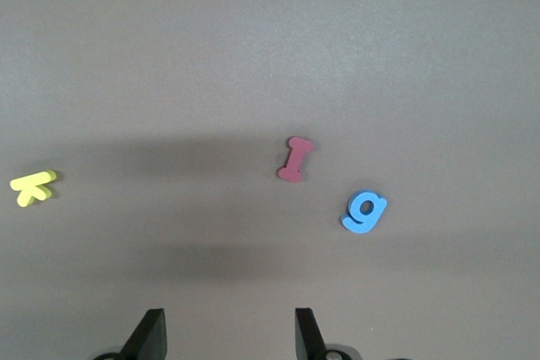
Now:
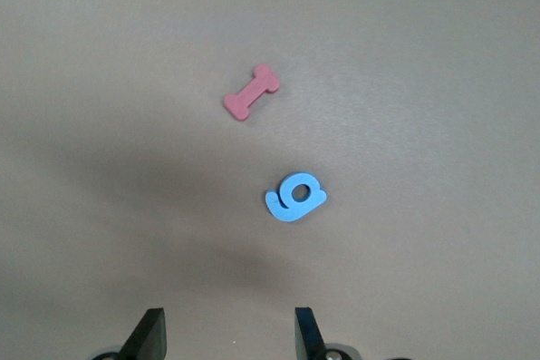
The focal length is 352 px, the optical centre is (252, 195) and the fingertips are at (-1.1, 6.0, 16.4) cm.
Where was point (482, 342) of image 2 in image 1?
out of view
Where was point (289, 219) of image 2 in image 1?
[366, 230]
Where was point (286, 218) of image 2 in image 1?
[363, 230]
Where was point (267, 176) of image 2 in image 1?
[335, 207]
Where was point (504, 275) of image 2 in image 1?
out of view
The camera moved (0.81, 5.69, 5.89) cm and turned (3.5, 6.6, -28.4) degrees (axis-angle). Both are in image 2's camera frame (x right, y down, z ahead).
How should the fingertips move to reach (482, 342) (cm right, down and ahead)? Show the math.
Same point in image 1: out of view, so can't triangulate
Depth: about 22.1 cm
Right of the camera: about 14.6 cm
Down from the camera: about 9.4 cm
From the fingertips = (right, down, depth) - fingertips = (14.6, 9.4, 22.1) - (-1.1, 6.0, 16.4) = (15.7, 3.4, 5.7) cm
Would closing now pinch that exact spot? no
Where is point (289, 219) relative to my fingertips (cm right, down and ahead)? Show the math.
Same point in image 1: (366, 230)
Lens distortion: small
Corrected for the turn = (366, 230) rotated by (-3.5, -6.6, 28.4) degrees = (291, 290)
Parallax in y = 290 - 219 = 71 px
Pixels from centre = 290 - 195 = 95 px
Depth = (focal length * move down - pixels from centre * move ahead) / parallax = (352 * 5.69 - 95 * 5.89) / 71 = (2002.88 - 559.55) / 71 = 1443.33 / 71 = 20.3 cm
Right of the camera = (x - centre x) * depth / focal length = (289 - 252) * 20.3 / 352 = 2.1 cm
Down from the camera = (y - centre y) * depth / focal length = (219 - 195) * 20.3 / 352 = 1.4 cm
From the fingertips = (right, down, depth) - fingertips = (2.1, 1.4, 20.3) - (-1.1, 6.0, 16.4) = (3.2, -4.6, 3.9) cm
Would closing now pinch that exact spot? no
